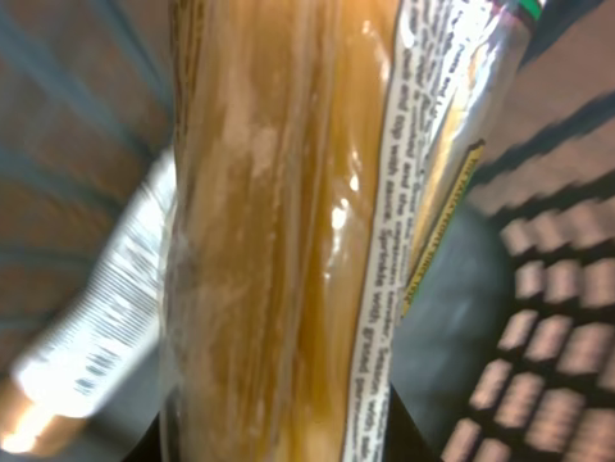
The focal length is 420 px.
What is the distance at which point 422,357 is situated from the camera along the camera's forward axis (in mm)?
245

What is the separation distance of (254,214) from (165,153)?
0.193m

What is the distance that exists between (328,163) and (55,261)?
0.711 ft

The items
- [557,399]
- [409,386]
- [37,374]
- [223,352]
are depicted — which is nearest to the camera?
[223,352]

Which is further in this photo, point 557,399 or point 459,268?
point 459,268

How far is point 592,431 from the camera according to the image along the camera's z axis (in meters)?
0.164

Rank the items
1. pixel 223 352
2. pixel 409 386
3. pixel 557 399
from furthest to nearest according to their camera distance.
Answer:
pixel 409 386
pixel 557 399
pixel 223 352

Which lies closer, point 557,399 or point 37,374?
point 557,399

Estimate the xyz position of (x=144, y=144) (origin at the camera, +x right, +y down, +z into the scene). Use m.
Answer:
(-0.092, -0.049, 0.228)

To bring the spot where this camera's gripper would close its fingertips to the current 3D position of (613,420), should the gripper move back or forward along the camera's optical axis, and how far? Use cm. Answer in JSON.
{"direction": "forward", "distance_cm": 6.6}

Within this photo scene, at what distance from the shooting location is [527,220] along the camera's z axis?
0.219m

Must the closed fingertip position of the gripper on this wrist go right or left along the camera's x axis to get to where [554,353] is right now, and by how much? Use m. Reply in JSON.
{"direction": "right", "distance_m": 0.117}

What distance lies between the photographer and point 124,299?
0.731 ft

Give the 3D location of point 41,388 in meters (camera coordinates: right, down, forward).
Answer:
(-0.139, 0.082, 0.205)

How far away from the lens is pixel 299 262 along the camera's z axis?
0.060 metres

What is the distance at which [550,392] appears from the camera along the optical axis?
18.6 centimetres

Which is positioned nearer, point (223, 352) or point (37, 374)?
point (223, 352)

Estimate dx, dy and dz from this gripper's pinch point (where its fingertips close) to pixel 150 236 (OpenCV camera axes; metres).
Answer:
(-0.080, -0.031, 0.134)

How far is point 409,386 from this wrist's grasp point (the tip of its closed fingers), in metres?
0.173

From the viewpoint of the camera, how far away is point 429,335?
247mm

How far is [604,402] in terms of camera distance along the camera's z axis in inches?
6.54

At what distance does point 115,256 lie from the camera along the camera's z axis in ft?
0.730

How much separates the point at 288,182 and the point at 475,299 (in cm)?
21.0

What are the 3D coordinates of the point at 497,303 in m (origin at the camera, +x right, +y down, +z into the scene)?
(0.102, 0.039, 0.234)

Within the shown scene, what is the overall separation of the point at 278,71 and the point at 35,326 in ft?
0.773
